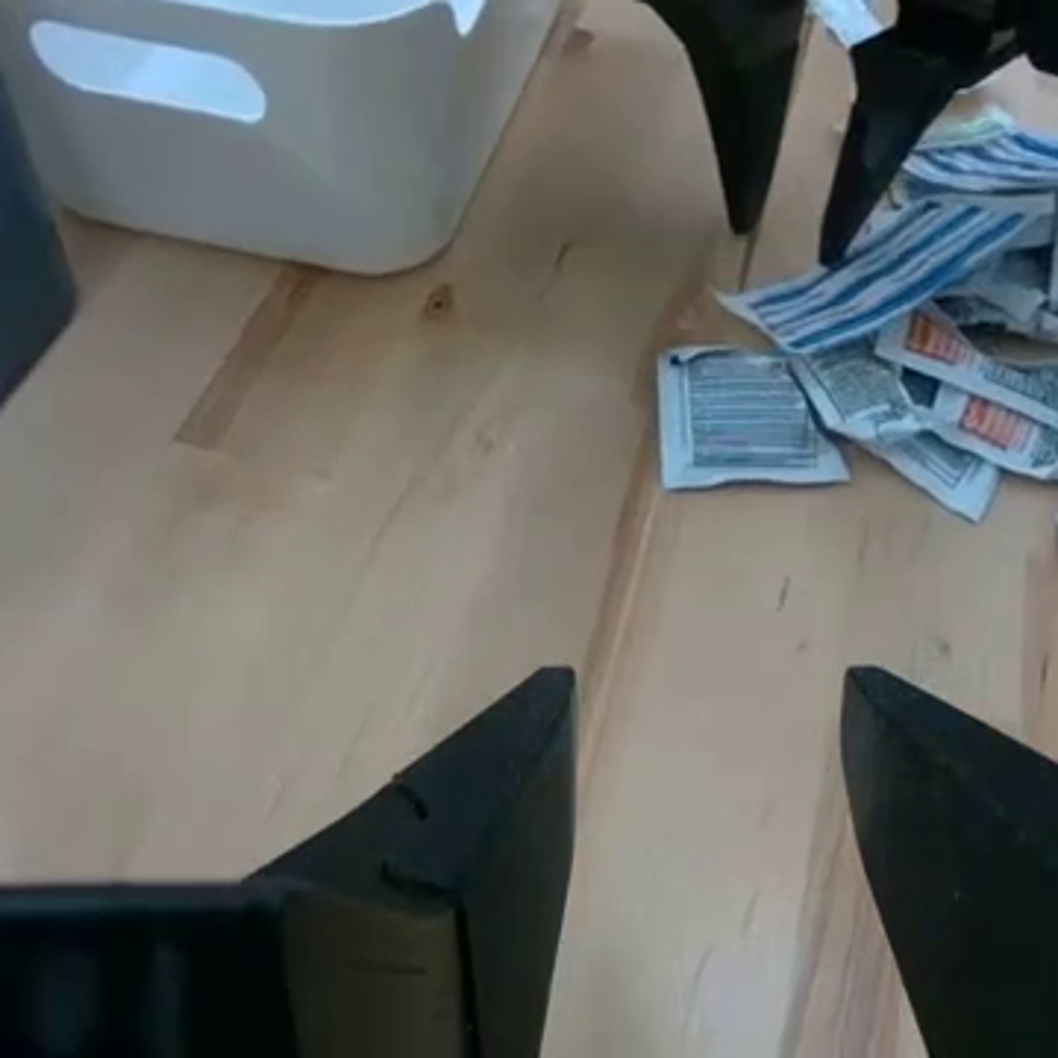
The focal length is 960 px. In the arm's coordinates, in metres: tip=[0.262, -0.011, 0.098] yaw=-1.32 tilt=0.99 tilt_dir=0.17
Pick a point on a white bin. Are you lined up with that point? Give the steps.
White bin: at (268, 127)
Spot straight below the gripper: (626, 915)
Offset right in the picture ≈ -0.092 m
Offset up in the picture ≈ 0.164 m
Picture right, in the arm's axes = (cos(yaw), sin(yaw)) = (cos(-1.32), sin(-1.32)) = (0.248, -0.969)
Picture up, in the arm's axes = (-sin(yaw), cos(yaw)) = (0.969, 0.248)
Move = offset right × picture right + offset up × picture up = -0.092 × (0.248, -0.969) + 0.164 × (0.969, 0.248) = (0.136, 0.130) m
New position = tip + move = (0.262, -0.011) + (0.136, 0.130) = (0.398, 0.119) m
Distance to move = √(0.136² + 0.130²) = 0.188 m
Lined up (within 0.02 m)? 0.188 ≥ 0.02, so no
